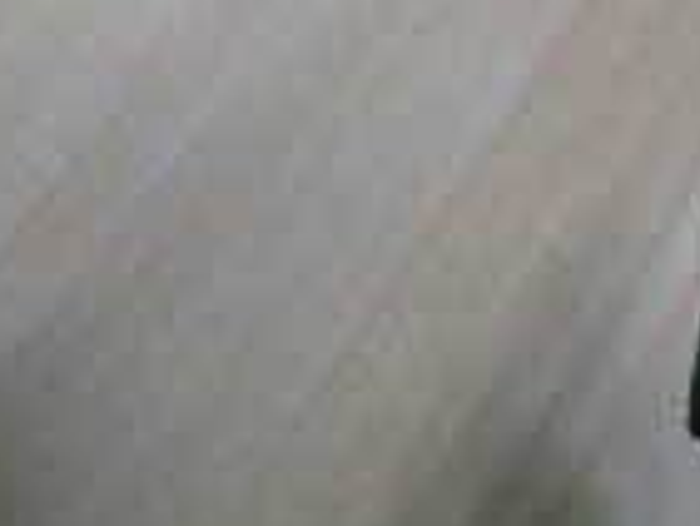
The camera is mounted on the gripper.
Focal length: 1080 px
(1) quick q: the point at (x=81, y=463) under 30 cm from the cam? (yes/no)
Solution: yes
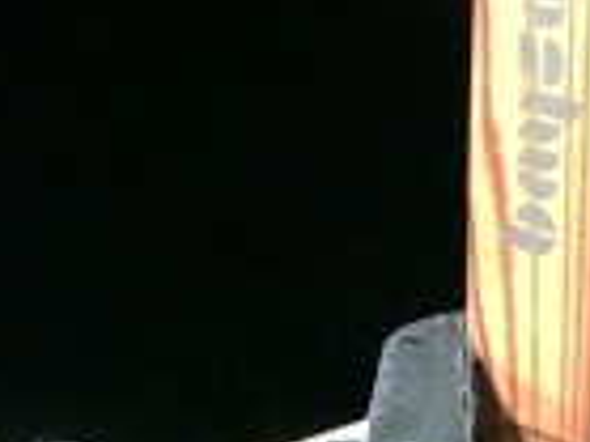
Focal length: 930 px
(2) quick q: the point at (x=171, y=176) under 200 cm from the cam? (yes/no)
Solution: yes
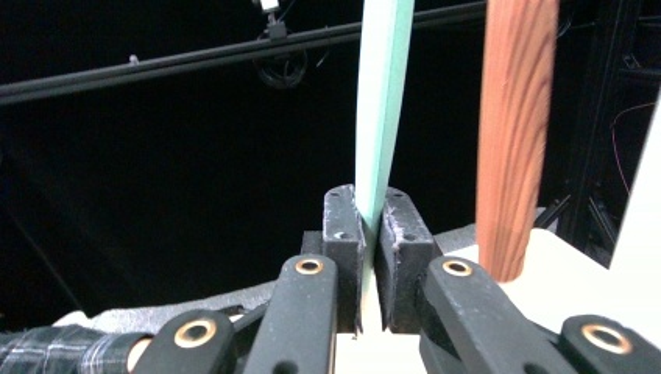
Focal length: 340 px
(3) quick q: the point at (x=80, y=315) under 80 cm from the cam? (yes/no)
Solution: no
